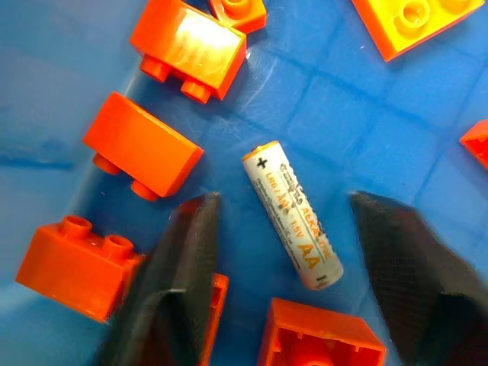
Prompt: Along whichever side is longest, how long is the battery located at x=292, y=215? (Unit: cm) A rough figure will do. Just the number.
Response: 5

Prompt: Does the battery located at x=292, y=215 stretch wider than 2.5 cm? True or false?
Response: false

